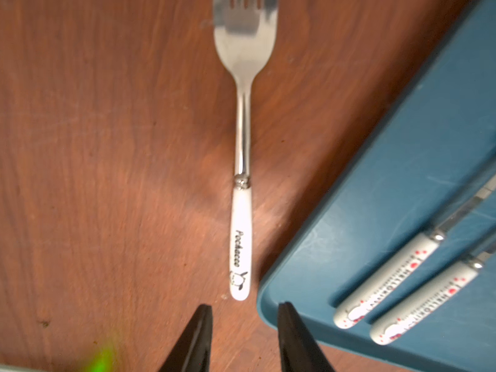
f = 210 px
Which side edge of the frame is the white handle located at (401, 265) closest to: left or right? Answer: right
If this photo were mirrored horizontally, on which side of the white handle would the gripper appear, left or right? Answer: right
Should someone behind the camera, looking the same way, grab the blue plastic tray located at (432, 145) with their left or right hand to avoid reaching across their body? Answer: right
